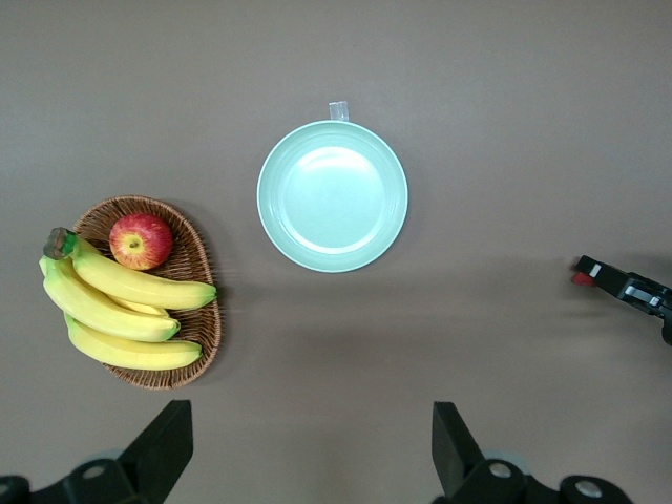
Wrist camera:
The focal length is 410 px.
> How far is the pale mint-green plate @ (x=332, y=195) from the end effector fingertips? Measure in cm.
roughly 41.1 cm
